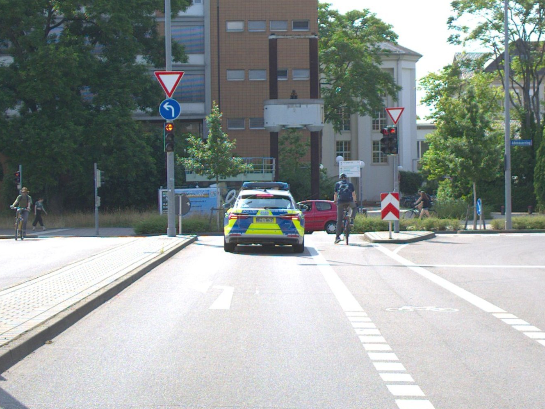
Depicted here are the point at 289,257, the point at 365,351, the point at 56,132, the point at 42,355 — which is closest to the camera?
the point at 42,355

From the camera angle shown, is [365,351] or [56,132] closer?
[365,351]

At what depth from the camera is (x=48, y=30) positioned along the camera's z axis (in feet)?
248

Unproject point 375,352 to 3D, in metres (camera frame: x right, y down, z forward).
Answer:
(0.98, 1.39, 13.36)

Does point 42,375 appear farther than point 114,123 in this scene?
No

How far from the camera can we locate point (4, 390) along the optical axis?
10.5 m

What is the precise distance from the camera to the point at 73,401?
33.3ft

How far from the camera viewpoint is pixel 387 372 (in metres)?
11.9

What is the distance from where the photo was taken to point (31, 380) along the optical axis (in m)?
11.0

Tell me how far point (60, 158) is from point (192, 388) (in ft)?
218

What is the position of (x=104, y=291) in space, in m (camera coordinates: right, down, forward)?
(-2.18, 1.13, 18.25)

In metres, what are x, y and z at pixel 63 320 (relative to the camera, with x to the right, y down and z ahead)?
(-2.17, 1.19, 14.57)

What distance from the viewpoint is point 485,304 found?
732 inches

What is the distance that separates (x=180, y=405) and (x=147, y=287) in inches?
424

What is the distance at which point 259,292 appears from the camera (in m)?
20.3

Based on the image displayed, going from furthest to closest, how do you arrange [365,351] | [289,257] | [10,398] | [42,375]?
1. [289,257]
2. [365,351]
3. [42,375]
4. [10,398]

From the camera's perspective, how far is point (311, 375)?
459 inches

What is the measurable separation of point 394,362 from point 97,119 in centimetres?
6713

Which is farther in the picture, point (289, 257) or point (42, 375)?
point (289, 257)

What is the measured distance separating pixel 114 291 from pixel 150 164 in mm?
61469

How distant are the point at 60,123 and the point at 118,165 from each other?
3941 mm

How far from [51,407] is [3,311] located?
18.6 ft

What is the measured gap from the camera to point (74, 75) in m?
76.3
